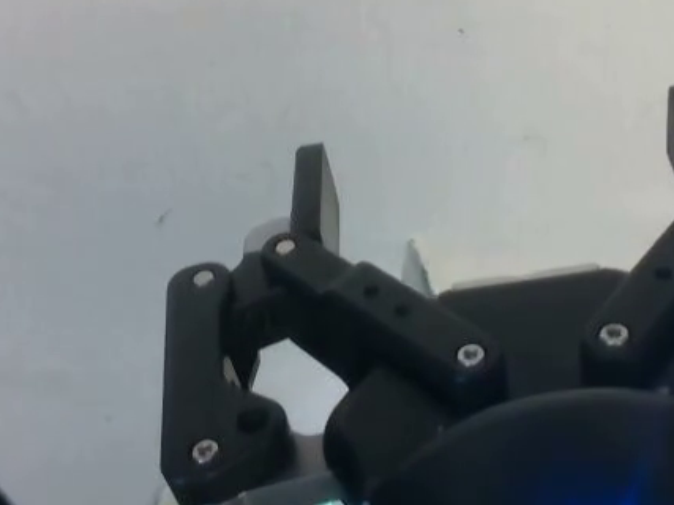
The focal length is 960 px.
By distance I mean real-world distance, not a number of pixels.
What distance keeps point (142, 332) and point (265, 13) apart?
265 millimetres

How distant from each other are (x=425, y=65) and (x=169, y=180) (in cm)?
16.7

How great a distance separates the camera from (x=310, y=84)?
20.86 inches

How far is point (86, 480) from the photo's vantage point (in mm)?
795

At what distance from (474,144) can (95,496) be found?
0.464 meters

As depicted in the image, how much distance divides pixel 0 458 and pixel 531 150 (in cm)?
48.7

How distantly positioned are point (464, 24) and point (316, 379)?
30.3 centimetres

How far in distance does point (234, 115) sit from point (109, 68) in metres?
0.070

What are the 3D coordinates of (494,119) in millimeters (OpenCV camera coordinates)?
(90, -76, 547)

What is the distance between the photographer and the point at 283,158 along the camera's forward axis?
0.565 meters

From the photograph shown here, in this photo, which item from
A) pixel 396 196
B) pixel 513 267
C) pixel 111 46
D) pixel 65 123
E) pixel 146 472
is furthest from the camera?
pixel 146 472

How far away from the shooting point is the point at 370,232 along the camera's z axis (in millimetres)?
607

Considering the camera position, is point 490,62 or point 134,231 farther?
point 134,231

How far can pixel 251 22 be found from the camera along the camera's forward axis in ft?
1.652

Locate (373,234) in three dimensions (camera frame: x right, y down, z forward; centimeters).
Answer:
(2.3, -1.2, 60.8)

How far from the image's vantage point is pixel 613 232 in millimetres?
610

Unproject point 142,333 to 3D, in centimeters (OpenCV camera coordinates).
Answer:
(-13.4, 5.6, 67.1)

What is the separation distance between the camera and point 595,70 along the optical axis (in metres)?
0.525

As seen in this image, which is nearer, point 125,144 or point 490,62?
point 490,62

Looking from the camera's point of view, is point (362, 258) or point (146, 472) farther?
point (146, 472)

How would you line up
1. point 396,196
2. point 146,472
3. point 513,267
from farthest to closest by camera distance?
point 146,472 > point 513,267 > point 396,196

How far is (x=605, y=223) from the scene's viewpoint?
0.603 meters

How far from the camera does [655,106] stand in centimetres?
54.3
